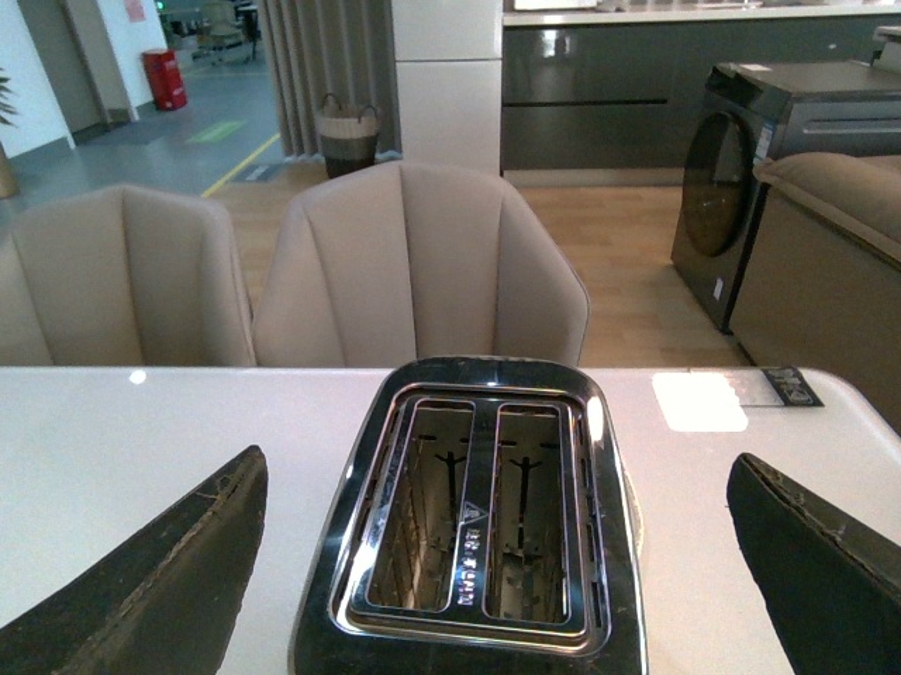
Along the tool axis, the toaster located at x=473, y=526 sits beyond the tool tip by 112 millimeters.
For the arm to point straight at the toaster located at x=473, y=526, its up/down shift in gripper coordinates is 140 millimeters down.
